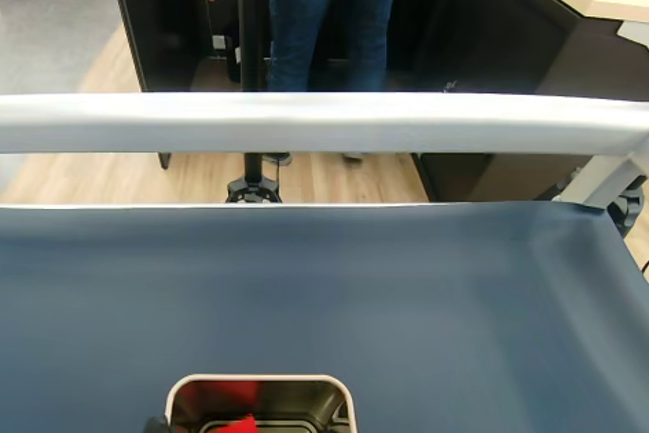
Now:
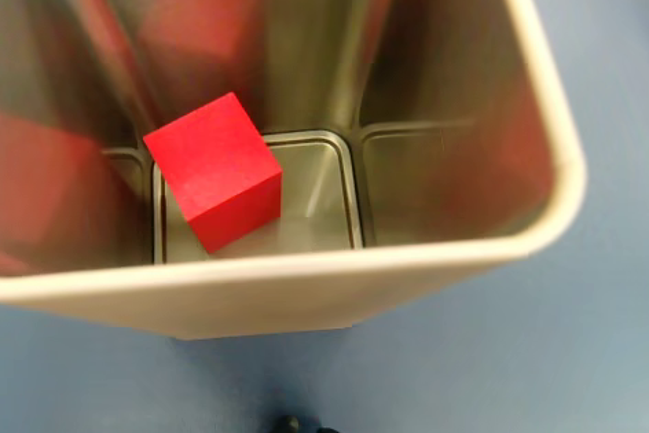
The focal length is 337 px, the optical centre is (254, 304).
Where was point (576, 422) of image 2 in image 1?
out of view
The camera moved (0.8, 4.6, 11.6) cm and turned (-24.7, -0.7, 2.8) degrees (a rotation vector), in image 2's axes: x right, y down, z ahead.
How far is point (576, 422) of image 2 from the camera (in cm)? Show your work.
Match in image 1: out of view, so can't triangulate
Estimated depth ≈ 13.2 cm
